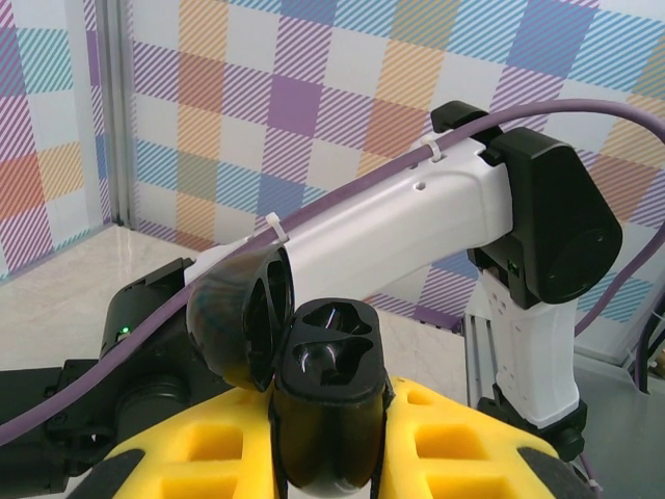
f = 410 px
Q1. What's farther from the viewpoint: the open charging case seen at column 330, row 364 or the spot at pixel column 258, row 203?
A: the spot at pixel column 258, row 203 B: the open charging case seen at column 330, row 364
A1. A

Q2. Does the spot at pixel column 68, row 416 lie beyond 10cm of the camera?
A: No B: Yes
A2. B

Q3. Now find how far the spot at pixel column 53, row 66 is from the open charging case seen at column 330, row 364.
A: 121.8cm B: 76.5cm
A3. B

